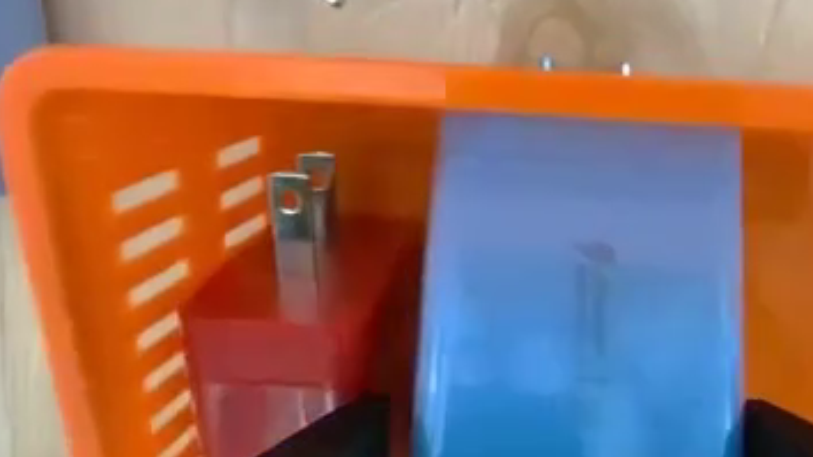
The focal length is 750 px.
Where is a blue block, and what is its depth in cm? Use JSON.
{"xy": [582, 295], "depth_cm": 9.4}
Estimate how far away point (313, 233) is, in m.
0.111
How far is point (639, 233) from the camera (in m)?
0.095
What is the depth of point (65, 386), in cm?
9.4
